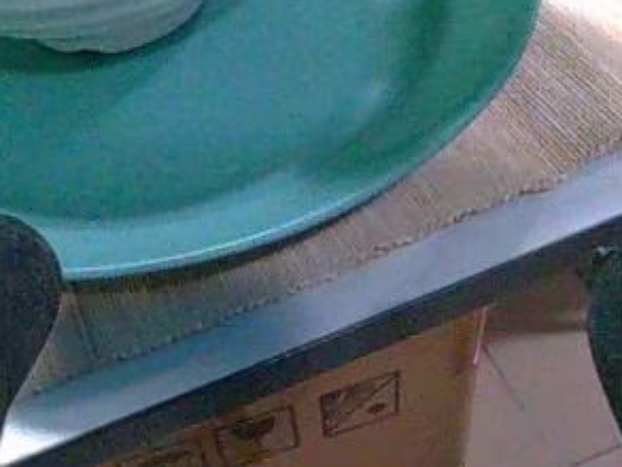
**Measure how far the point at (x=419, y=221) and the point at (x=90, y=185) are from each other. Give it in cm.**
9 cm

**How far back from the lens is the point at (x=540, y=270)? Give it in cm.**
22 cm

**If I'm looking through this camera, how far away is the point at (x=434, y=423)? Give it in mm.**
571 mm

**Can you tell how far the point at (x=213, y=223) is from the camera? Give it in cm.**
20 cm

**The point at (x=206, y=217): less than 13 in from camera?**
yes

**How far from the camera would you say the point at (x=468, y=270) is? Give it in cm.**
21 cm

